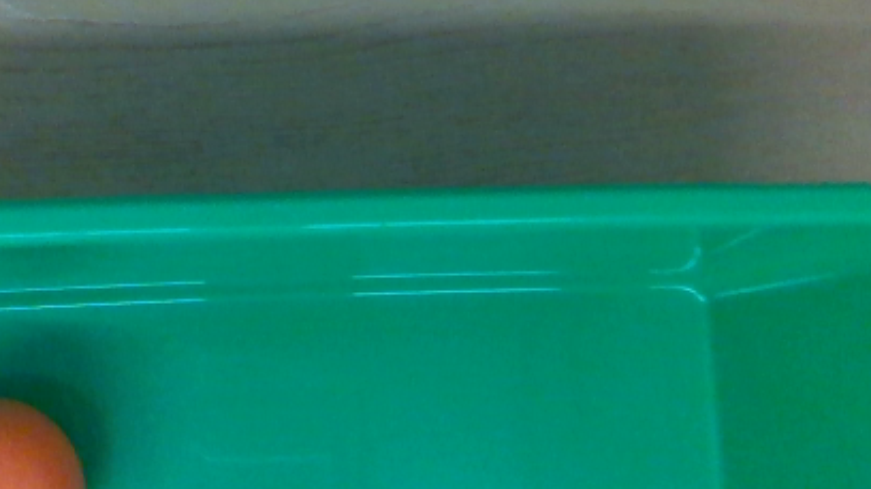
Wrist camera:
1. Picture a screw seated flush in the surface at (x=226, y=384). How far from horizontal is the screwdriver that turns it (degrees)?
89°
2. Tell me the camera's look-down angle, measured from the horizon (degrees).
82°
